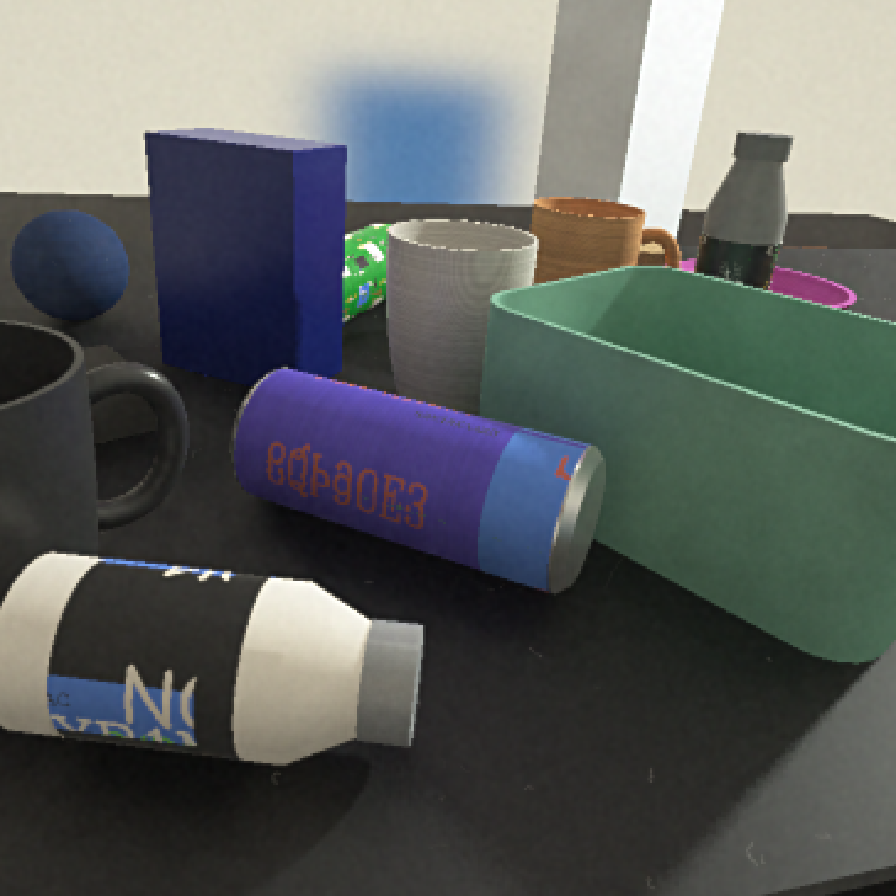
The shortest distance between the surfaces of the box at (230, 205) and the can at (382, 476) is 7.5cm.
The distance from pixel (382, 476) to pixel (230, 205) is 19.3cm.
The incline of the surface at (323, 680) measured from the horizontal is 56°.
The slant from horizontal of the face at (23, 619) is 37°.
